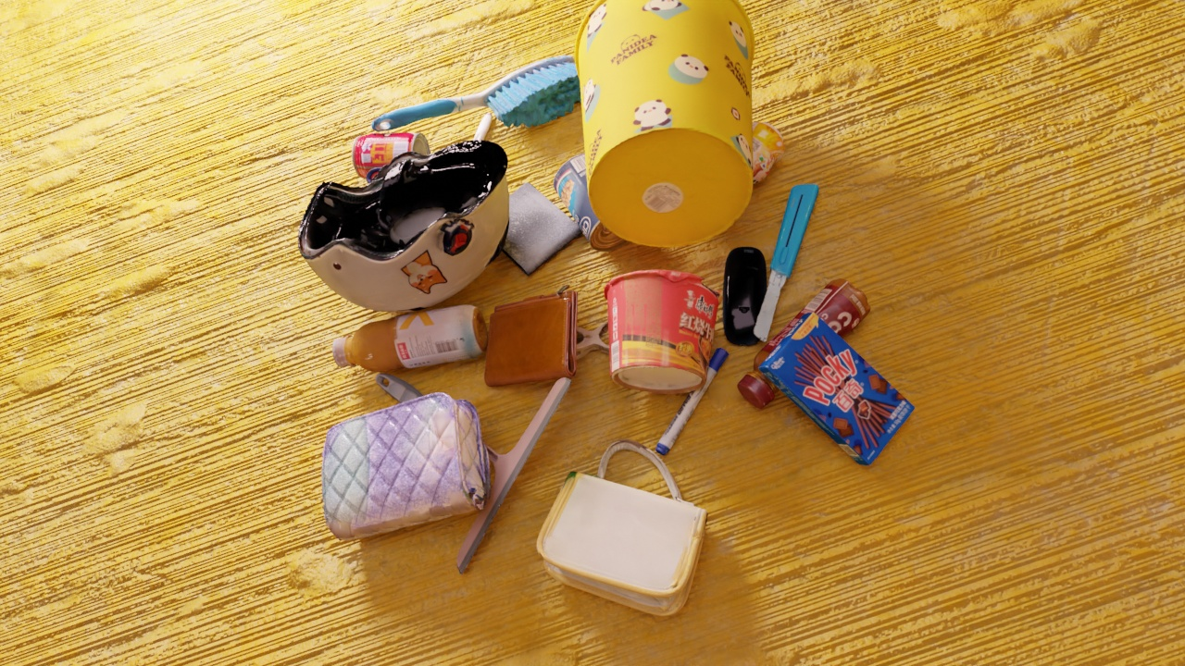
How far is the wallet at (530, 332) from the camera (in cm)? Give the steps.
Edges: (530, 297), (530, 382)
Real size across the view ≈ 10.1 cm
Size in the image = 382 − 297 = 85 px
Focal length ≈ 850 px
Depth = focal length × real size ÷ size in the image = 850 × 10.1 ÷ 85 = 101.0 cm
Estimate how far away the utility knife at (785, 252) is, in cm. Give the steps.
Edges: (806, 183), (761, 341)
Real size across the view ≈ 19.9 cm
Size in the image = √((806 − 761)² + (341 − 183)²) = 164 px
Depth = focal length × real size ÷ size in the image = 850 × 19.9 ÷ 164 = 103.1 cm
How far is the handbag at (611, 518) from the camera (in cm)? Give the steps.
Edges: (553, 503), (699, 554)
Real size across the view ≈ 16.8 cm
Size in the image = √((699 − 553)² + (554 − 503)²) = 155 px
Depth = focal length × real size ÷ size in the image = 850 × 16.8 ÷ 155 = 92.1 cm
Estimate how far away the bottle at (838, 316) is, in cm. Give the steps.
Edges: (745, 399), (859, 289)
Real size across the view ≈ 18.1 cm
Size in the image = √((859 − 745)² + (399 − 289)²) = 158 px
Depth = focal length × real size ÷ size in the image = 850 × 18.1 ÷ 158 = 97.4 cm
